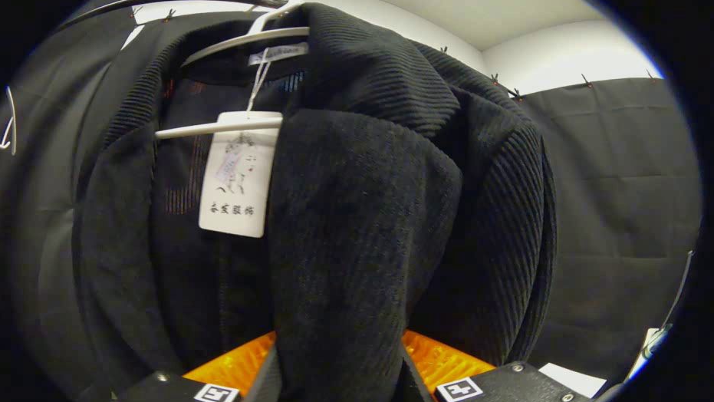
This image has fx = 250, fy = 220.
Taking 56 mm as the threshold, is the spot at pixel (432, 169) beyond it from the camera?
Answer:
Yes.
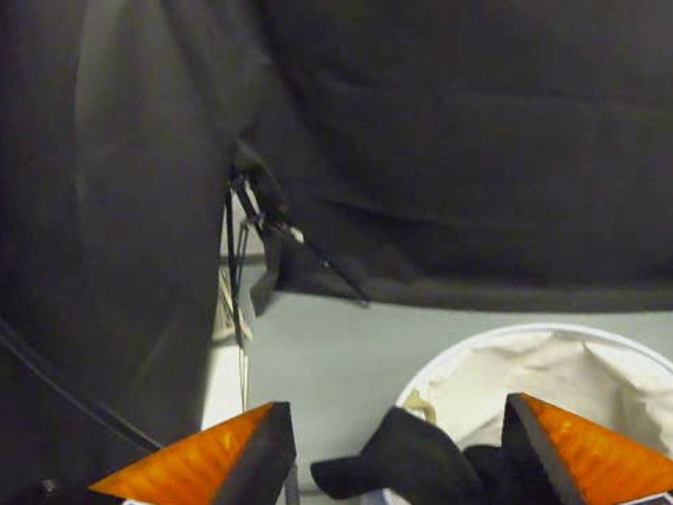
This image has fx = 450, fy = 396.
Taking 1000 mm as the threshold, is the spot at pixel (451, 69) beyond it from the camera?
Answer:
No.
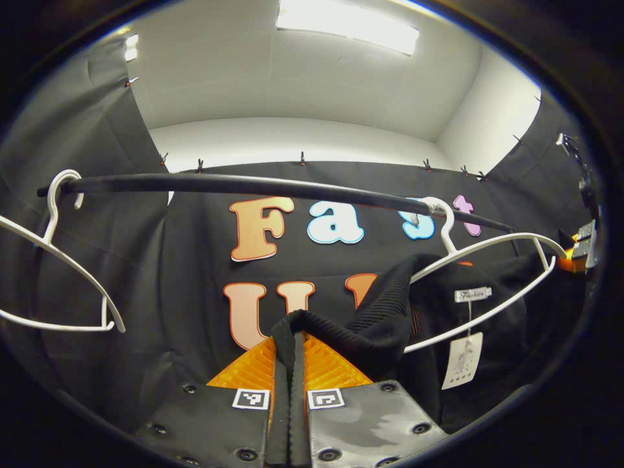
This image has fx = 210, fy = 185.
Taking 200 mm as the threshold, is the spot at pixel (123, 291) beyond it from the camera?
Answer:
Yes.
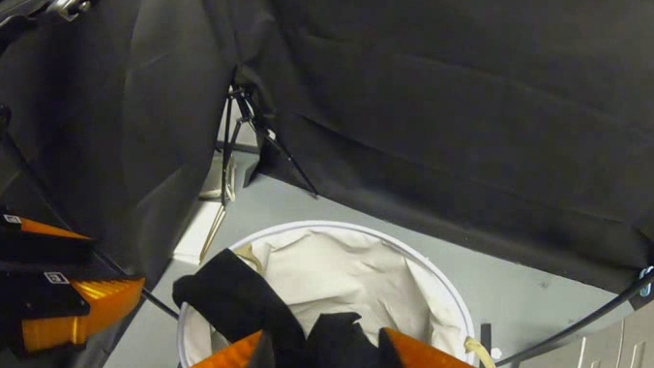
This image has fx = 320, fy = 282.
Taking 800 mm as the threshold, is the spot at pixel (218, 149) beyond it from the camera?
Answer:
Yes.
